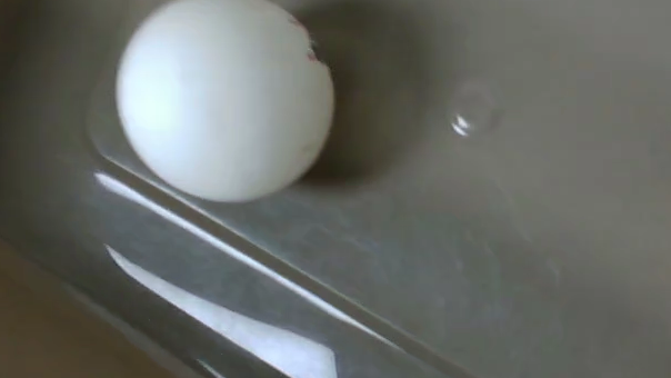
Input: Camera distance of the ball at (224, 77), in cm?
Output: 17.4
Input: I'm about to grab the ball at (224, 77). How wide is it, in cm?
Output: 3.7
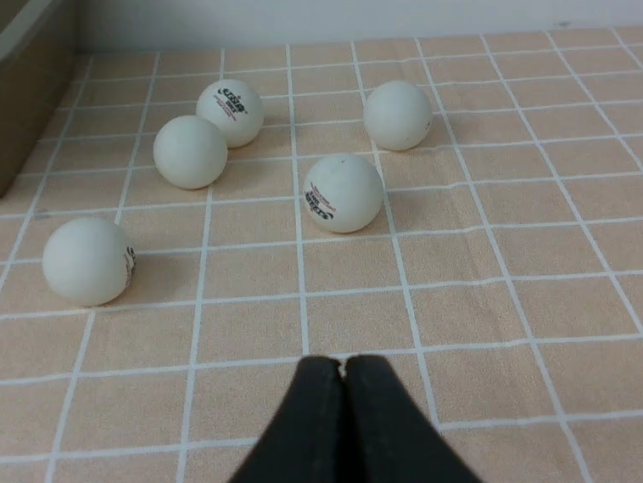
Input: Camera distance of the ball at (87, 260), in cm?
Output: 33.2
